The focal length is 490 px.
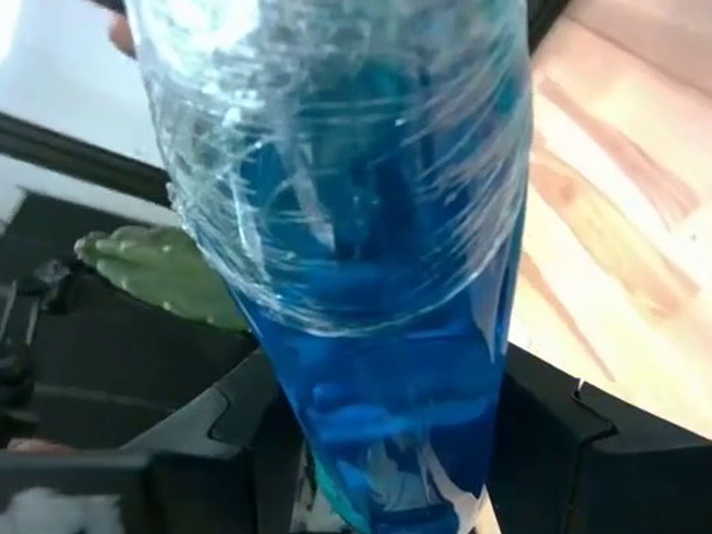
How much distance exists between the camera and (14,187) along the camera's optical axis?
328.5 cm

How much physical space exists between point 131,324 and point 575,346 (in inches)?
112.66

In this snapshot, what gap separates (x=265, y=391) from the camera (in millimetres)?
72

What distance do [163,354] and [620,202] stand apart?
2.790 meters

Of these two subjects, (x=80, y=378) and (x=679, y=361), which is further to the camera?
(x=80, y=378)

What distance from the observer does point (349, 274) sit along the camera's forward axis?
6.4cm

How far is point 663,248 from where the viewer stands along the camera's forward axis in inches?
14.26

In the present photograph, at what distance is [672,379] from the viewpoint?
13.10 inches

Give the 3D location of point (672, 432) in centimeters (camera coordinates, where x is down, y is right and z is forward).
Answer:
(2.1, 4.0, 6.2)

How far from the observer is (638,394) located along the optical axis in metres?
0.349

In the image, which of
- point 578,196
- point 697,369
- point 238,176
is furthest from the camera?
point 578,196

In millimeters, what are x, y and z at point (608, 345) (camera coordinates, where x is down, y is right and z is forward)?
(60, 194, 378)

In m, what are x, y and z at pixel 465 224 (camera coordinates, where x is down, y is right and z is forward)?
(-0.006, 0.015, 0.065)

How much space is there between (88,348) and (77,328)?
14.0cm

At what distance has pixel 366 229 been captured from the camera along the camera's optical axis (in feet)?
0.203

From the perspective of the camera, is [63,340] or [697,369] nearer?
[697,369]

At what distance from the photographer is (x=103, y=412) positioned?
7.746 ft

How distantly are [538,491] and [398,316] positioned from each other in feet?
0.108

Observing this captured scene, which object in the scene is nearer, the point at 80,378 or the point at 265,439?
the point at 265,439

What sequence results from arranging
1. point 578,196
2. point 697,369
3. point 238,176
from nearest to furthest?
point 238,176, point 697,369, point 578,196

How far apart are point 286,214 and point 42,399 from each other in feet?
9.047

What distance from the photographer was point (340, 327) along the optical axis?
6.8cm
